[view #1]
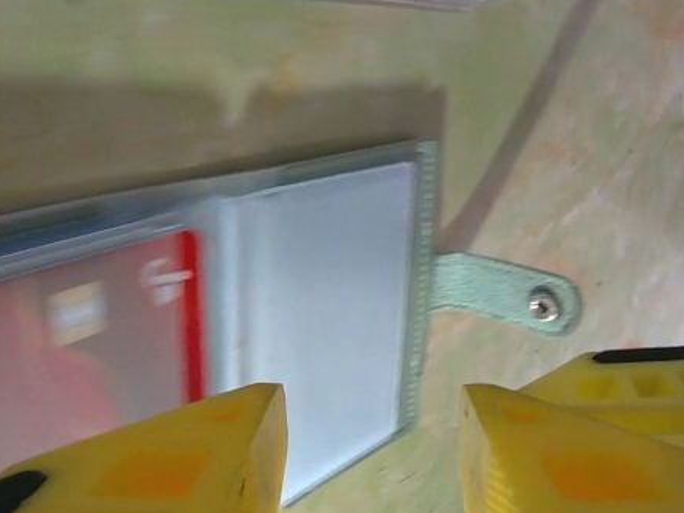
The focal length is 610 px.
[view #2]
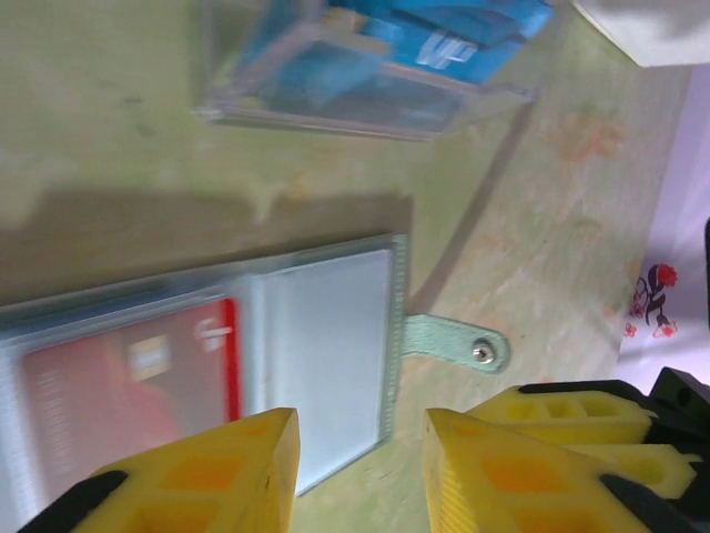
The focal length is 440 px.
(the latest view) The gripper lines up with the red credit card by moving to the left.
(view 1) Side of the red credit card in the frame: left.
